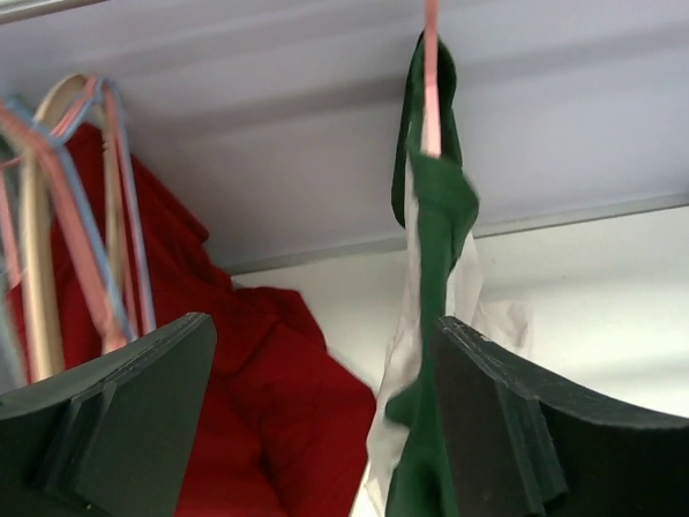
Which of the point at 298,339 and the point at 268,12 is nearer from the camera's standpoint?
the point at 268,12

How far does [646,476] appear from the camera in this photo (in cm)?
5.0

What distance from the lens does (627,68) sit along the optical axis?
1.792ft

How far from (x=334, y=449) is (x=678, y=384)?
440 mm

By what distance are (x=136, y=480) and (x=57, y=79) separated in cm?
54.1

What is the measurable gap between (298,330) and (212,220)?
22.0 centimetres

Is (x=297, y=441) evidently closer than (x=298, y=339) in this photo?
Yes

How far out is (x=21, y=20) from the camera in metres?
0.437

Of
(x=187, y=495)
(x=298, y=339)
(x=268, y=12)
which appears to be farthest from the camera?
(x=298, y=339)

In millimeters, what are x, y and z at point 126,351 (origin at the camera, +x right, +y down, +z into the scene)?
(-50, 21, 101)

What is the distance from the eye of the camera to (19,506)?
0.197 ft

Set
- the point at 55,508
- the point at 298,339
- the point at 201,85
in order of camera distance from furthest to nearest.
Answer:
the point at 298,339
the point at 201,85
the point at 55,508

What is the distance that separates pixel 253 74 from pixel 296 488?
49.5 centimetres

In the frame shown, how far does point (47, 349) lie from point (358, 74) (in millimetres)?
422

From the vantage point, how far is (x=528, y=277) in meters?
0.682

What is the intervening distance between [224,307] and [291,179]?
20.7 centimetres

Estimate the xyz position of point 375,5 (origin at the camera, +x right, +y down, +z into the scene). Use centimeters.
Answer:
(3.1, -25.7, 46.3)

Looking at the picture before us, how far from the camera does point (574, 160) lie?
0.660 metres

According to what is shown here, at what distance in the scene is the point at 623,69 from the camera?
546 millimetres

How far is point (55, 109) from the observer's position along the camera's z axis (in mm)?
397

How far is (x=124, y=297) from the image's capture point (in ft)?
1.269

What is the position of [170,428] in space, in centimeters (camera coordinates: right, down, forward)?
(-4.3, 4.2, 10.9)

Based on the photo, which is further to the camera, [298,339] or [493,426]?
[298,339]
